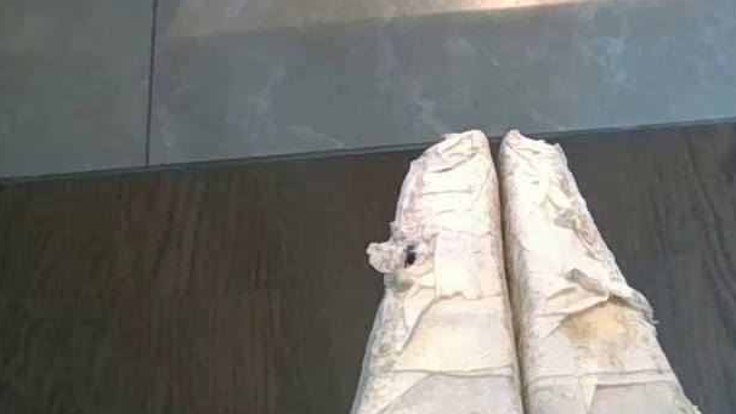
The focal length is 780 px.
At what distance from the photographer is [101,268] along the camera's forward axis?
2.515 ft

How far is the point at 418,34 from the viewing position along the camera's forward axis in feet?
2.643

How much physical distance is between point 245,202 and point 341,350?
173 millimetres

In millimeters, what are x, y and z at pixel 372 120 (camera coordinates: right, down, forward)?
(5, -85, 780)

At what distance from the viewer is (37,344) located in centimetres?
75.1

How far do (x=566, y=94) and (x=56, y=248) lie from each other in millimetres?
518

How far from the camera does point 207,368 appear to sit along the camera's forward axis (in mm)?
724

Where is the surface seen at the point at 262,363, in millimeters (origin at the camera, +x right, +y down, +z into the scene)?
(-94, 142, 719)

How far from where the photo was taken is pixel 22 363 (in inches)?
29.42

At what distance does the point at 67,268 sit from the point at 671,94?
0.609 meters

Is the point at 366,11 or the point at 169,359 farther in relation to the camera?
the point at 366,11

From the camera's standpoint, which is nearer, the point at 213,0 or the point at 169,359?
the point at 169,359

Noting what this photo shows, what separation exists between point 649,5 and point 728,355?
359 millimetres

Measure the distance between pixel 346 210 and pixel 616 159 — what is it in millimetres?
262

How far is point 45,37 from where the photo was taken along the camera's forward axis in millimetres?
856

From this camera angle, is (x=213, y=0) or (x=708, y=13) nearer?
(x=708, y=13)

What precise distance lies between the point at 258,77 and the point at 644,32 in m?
0.396

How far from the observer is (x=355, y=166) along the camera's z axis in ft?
2.517

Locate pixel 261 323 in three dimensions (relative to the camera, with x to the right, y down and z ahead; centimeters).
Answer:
(-9.7, 10.7, 73.1)

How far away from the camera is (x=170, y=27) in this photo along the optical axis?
84.2cm

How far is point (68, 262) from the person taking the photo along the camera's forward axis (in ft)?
2.534
